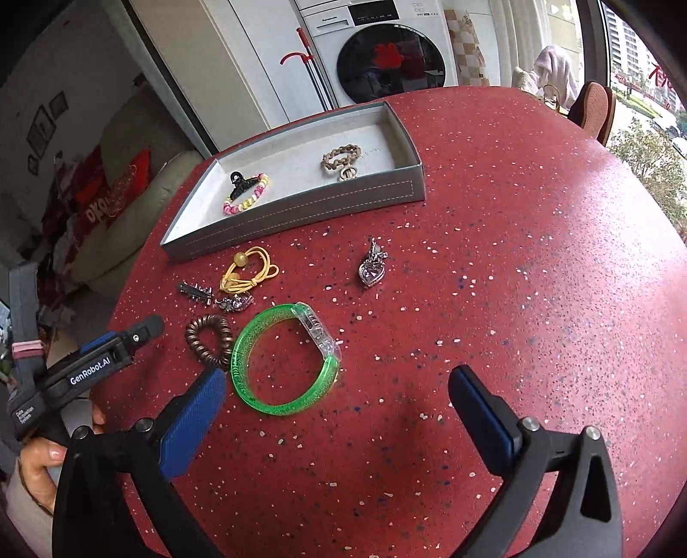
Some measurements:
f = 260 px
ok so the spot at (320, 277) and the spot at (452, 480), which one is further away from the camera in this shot spot at (320, 277)
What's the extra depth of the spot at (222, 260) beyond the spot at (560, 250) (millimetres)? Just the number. 113
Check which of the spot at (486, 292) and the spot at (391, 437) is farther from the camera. spot at (486, 292)
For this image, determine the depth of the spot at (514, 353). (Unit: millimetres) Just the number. 125
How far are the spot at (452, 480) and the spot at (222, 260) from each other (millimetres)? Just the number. 271
